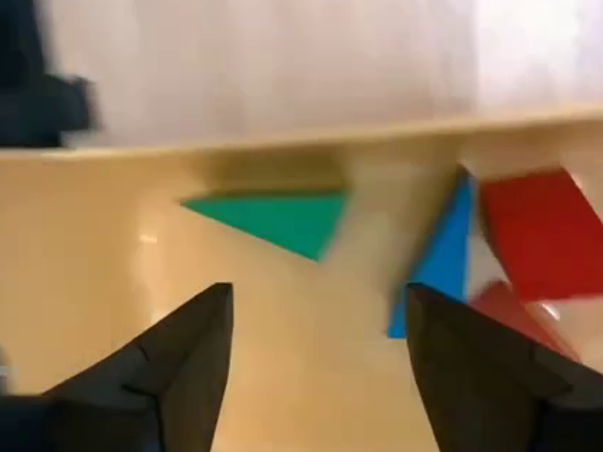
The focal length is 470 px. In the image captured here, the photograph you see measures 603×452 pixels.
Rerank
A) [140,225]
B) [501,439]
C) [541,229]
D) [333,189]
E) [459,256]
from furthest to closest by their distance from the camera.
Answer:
[140,225] > [333,189] > [459,256] > [541,229] > [501,439]

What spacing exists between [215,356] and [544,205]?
0.405 feet

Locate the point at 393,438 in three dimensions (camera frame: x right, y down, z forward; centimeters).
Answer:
(4.1, 9.6, 21.4)

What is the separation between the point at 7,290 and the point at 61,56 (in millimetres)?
120

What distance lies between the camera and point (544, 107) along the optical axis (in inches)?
6.76

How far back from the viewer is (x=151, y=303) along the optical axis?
0.23 meters

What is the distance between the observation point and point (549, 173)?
6.83 inches

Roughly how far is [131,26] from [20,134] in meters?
0.08

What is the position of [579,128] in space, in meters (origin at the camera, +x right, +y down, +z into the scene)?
(0.097, -0.034, 0.167)

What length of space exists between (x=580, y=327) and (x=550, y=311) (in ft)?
0.04

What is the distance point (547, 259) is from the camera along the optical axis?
138mm

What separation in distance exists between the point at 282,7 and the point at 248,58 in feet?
0.08

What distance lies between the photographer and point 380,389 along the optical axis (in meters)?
0.21

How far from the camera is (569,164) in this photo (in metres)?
0.17

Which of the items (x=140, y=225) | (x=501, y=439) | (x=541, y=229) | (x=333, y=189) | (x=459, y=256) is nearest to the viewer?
(x=501, y=439)

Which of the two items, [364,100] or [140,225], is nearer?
[364,100]

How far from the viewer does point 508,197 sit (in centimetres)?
16.8

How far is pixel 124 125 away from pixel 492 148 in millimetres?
160

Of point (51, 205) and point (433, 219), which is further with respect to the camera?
point (433, 219)

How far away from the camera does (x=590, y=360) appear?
0.19m

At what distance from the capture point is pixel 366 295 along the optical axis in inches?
7.92

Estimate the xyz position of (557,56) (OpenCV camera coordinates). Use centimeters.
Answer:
(9.0, -5.9, 16.7)
